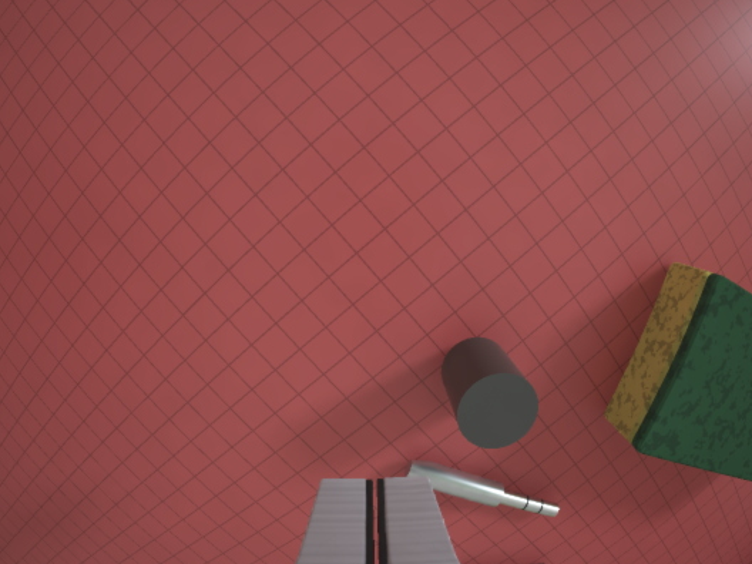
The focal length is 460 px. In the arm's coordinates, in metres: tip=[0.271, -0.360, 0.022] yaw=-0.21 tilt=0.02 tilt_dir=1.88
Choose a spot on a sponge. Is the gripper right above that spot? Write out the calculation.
Sponge: pixel (718, 380)
Spot straight below the gripper: (374, 375)
Error right in the image ≈ 0.121 m
Error up in the image ≈ 0.001 m
Image right, in the arm's axes = (cos(yaw), sin(yaw)) = (cos(-0.21), sin(-0.21)) = (0.978, -0.208)
Image up, in the arm's axes = (-sin(yaw), cos(yaw)) = (0.208, 0.978)
Move = error right × image right + error up × image up = 0.121 × (0.978, -0.208) + 0.001 × (0.208, 0.978) = (0.119, -0.024) m
Goal = tip + move = (0.271, -0.360) + (0.119, -0.024) = (0.390, -0.384) m
Distance to move = √(0.119² + (-0.024)²) = 0.121 m
Lined up (within 0.02 m)? 0.121 ≥ 0.02, so no
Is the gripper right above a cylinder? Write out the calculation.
Cylinder: pixel (487, 393)
Spot straight below the gripper: (374, 375)
Error right in the image ≈ 0.031 m
Error up in the image ≈ 0.007 m, ignoring height (the point only appears below the landing spot because of the viewpoint)
Image right, in the arm's axes = (cos(yaw), sin(yaw)) = (cos(-0.21), sin(-0.21)) = (0.978, -0.208)
Image up, in the arm's axes = (-sin(yaw), cos(yaw)) = (0.208, 0.978)
Move = error right × image right + error up × image up = 0.031 × (0.978, -0.208) + 0.007 × (0.208, 0.978) = (0.032, 0.000) m
Goal = tip + move = (0.271, -0.360) + (0.032, 0.000) = (0.303, -0.360) m
Distance to move = √(0.032² + 0.000²) = 0.032 m
Lined up (within 0.02 m)? 0.032 ≥ 0.02, so no
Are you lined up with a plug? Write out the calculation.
Plug: pixel (477, 487)
Spot straight below the gripper: (374, 375)
Error right in the image ≈ 0.037 m
Error up in the image ≈ -0.045 m
Image right, in the arm's axes = (cos(yaw), sin(yaw)) = (cos(-0.21), sin(-0.21)) = (0.978, -0.208)
Image up, in the arm's axes = (-sin(yaw), cos(yaw)) = (0.208, 0.978)
Move = error right × image right + error up × image up = 0.037 × (0.978, -0.208) + (-0.045) × (0.208, 0.978) = (0.027, -0.052) m
Goal = tip + move = (0.271, -0.360) + (0.027, -0.052) = (0.298, -0.412) m
Distance to move = √(0.027² + (-0.052)²) = 0.059 m
Lined up (within 0.02 m)? 0.059 ≥ 0.02, so no
